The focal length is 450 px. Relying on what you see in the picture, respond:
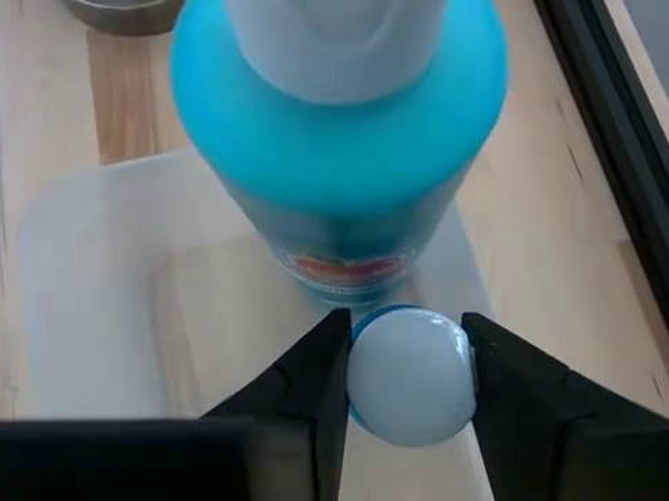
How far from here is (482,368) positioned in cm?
8.5

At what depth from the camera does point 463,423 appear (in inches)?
3.33

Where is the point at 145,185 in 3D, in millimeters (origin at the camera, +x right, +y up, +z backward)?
(-85, 29, -213)

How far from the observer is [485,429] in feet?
0.28

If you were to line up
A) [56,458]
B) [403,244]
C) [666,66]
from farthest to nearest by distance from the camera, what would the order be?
[666,66]
[403,244]
[56,458]

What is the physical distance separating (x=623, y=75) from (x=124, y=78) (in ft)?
0.77

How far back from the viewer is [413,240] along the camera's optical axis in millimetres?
87

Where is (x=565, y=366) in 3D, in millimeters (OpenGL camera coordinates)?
(39, -20, -73)

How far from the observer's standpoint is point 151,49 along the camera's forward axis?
232mm

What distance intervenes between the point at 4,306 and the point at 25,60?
122mm

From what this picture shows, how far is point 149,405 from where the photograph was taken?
7.37 inches

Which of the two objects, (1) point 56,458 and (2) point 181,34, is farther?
(2) point 181,34

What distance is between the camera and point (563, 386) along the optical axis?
66mm

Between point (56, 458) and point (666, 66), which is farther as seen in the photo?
point (666, 66)

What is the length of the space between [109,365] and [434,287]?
5.46 inches

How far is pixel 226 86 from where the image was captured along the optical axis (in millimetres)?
62

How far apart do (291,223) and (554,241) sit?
16.4 cm

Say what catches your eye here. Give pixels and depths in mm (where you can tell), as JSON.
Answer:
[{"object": "clear tray", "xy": [88, 306]}, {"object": "light-blue bottle", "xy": [339, 155], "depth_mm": 58}]
